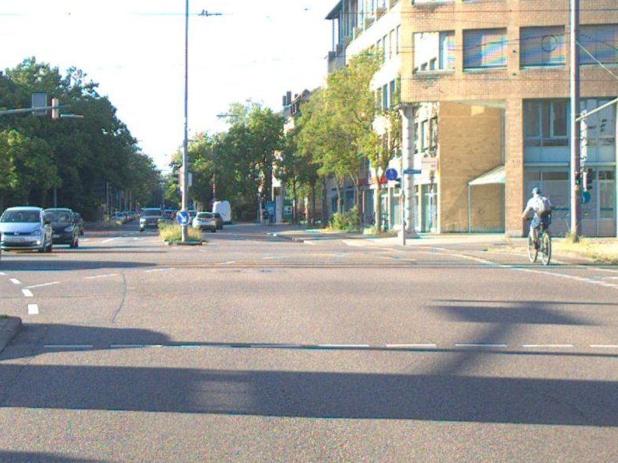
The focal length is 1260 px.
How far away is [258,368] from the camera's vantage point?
11.2 metres

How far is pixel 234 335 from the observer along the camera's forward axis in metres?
13.5

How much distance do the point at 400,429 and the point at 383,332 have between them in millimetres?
5522

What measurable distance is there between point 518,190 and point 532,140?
12.4 ft

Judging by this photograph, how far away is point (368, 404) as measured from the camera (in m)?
9.33

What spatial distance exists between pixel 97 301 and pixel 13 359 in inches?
253

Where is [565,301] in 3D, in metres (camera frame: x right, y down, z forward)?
(3.60, 0.94, 18.03)

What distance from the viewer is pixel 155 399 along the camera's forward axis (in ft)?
30.7

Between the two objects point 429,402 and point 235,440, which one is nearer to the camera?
point 235,440

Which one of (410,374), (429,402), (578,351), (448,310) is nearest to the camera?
(429,402)

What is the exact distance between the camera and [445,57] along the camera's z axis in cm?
6649

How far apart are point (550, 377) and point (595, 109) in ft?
161

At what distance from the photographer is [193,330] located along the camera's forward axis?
1410 centimetres

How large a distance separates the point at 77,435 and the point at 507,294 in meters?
11.8

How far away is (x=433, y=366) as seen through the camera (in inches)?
446

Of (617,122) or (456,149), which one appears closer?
(617,122)

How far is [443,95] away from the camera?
66.2 metres

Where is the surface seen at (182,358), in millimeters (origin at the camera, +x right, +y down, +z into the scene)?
(-1191, 1137, 11766)

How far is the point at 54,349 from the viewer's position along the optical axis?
12219 millimetres

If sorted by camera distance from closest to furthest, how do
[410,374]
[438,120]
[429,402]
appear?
[429,402], [410,374], [438,120]

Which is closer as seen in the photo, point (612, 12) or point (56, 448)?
point (56, 448)

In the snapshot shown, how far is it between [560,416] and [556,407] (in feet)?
0.91

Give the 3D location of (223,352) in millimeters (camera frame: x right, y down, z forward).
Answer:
(-824, 1113, 12120)
